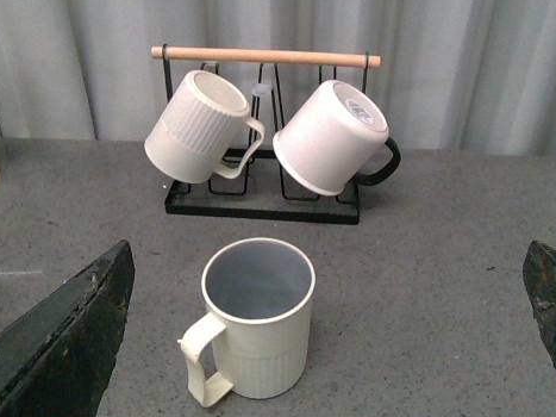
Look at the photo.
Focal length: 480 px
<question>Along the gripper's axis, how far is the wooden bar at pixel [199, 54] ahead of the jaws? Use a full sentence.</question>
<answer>Along where the gripper points, the separation between its tips and the wooden bar at pixel [199, 54] is 43 cm.</answer>
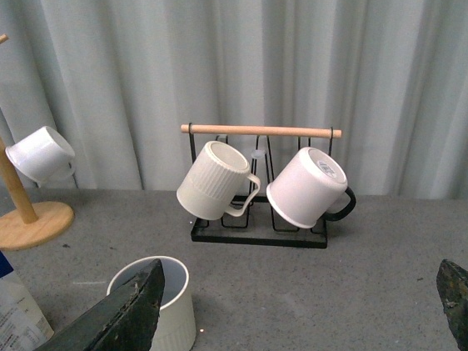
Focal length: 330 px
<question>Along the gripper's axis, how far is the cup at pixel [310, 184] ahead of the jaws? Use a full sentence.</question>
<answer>Along where the gripper points, the separation between its tips and the cup at pixel [310, 184] is 32 cm.</answer>
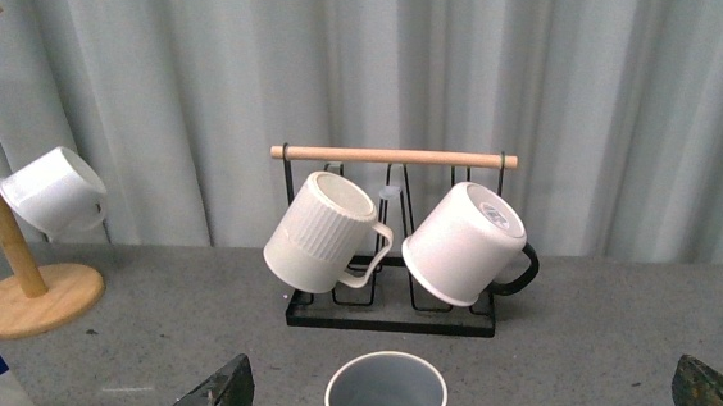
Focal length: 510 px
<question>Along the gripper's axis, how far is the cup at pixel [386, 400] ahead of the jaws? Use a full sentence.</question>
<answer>Along where the gripper points, the separation between its tips and the cup at pixel [386, 400] is 22 cm.</answer>
